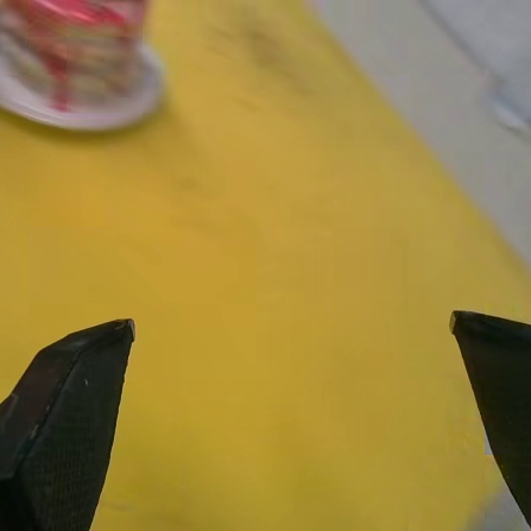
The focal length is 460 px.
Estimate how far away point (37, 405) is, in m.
0.065
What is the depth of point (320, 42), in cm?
45.7
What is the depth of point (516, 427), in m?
0.079
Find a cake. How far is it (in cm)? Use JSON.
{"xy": [73, 49], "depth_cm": 23.7}
